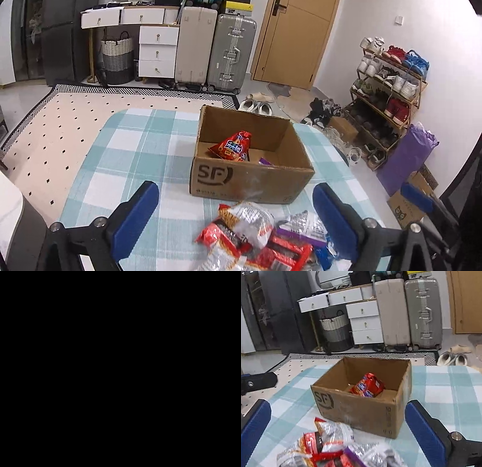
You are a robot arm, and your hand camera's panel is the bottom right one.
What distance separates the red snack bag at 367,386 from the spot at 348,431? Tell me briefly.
Best guess: 6 in.
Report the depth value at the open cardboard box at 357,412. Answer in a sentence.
Its depth is about 12 in.
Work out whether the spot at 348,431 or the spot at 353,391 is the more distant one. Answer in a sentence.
The farther one is the spot at 353,391.
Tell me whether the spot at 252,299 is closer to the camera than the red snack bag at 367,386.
No
